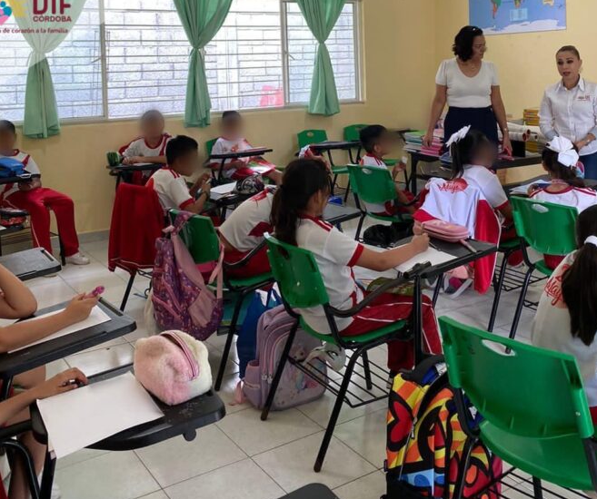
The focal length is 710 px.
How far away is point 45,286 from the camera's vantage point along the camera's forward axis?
15.4 feet

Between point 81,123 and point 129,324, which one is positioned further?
point 81,123

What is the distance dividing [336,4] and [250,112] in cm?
130

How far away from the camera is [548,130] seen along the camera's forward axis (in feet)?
15.2

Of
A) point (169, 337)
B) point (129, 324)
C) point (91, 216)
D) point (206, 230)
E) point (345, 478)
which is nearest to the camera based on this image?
point (169, 337)

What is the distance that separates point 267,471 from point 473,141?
2.03m

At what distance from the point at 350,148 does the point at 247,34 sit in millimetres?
1371

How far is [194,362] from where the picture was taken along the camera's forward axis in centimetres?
131

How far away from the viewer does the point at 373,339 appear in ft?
7.93

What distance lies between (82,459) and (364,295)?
3.89 feet

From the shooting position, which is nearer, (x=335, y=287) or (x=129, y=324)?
(x=129, y=324)

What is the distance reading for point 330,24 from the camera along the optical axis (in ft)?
21.4

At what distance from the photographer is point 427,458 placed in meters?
1.79

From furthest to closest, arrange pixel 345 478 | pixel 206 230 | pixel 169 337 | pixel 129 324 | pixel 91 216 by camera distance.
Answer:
pixel 91 216, pixel 206 230, pixel 345 478, pixel 129 324, pixel 169 337

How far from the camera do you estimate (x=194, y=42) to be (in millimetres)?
5867

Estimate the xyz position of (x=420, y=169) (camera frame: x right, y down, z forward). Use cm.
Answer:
(118, -78, 685)

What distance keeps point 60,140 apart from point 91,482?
3755mm

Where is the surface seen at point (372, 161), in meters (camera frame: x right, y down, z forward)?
(0.46, -0.55, 4.41)

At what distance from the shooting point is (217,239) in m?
3.00

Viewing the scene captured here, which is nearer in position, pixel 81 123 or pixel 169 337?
pixel 169 337

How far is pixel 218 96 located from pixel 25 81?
1.60 m

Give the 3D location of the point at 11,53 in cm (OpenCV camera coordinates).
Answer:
(-212, -145, 526)

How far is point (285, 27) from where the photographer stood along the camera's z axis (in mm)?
6424
